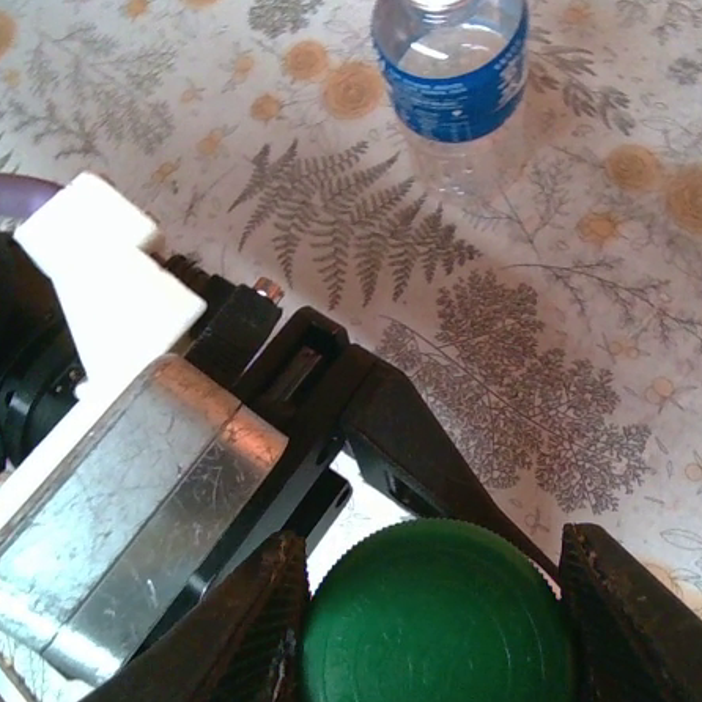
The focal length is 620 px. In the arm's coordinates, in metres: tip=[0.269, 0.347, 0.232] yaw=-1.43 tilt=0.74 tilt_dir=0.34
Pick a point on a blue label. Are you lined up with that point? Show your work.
Blue label: pixel (454, 109)
Going straight down, the gripper lands at: (432, 560)
Offset right in the picture: about -0.008 m (measured in the arm's xy plane; from this camera angle, the point appears right of the landing spot)
Offset up in the picture: about 0.167 m
Picture right, in the arm's axes = (cos(yaw), sin(yaw)) = (cos(-1.43), sin(-1.43)) = (0.140, -0.990)
Picture up, in the arm's axes = (-sin(yaw), cos(yaw)) = (0.990, 0.140)
Move = offset right * picture right + offset up * picture up = -0.008 * (0.140, -0.990) + 0.167 * (0.990, 0.140) = (0.164, 0.031) m
Goal = tip + move = (0.269, 0.347) + (0.164, 0.031) = (0.433, 0.378) m
Length of the move = sqrt(0.164^2 + 0.031^2) = 0.167 m
Lined up (within 0.02 m)? 0.167 >= 0.02, so no
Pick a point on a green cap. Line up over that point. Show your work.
Green cap: pixel (436, 628)
Going straight down, the gripper lands at: (432, 560)
Offset right in the picture: about 0.003 m
Offset up in the picture: about -0.007 m
Picture right, in the arm's axes = (cos(yaw), sin(yaw)) = (cos(-1.43), sin(-1.43)) = (0.140, -0.990)
Picture up, in the arm's axes = (-sin(yaw), cos(yaw)) = (0.990, 0.140)
Move = offset right * picture right + offset up * picture up = 0.003 * (0.140, -0.990) + (-0.007) * (0.990, 0.140) = (-0.007, -0.004) m
Goal = tip + move = (0.269, 0.347) + (-0.007, -0.004) = (0.262, 0.343) m
Length of the move = sqrt((-0.007)^2 + (-0.004)^2) = 0.008 m
Lined up before moving (within 0.02 m)? 0.008 < 0.02, so yes
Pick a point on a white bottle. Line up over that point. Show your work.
White bottle: pixel (450, 30)
Going straight down, the gripper lands at: (432, 560)
Offset right in the picture: about -0.005 m (measured in the arm's xy plane; from this camera angle, the point appears right of the landing spot)
Offset up in the picture: about 0.183 m
Picture right, in the arm's axes = (cos(yaw), sin(yaw)) = (cos(-1.43), sin(-1.43)) = (0.140, -0.990)
Picture up, in the arm's axes = (-sin(yaw), cos(yaw)) = (0.990, 0.140)
Move = offset right * picture right + offset up * picture up = -0.005 * (0.140, -0.990) + 0.183 * (0.990, 0.140) = (0.180, 0.031) m
Goal = tip + move = (0.269, 0.347) + (0.180, 0.031) = (0.449, 0.378) m
Length of the move = sqrt(0.180^2 + 0.031^2) = 0.183 m
Lined up before moving (within 0.02 m)? 0.183 >= 0.02, so no
